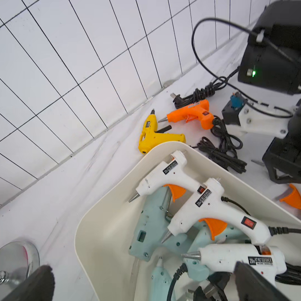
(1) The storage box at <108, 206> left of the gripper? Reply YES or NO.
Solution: YES.
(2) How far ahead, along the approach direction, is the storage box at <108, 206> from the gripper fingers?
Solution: 212 mm.
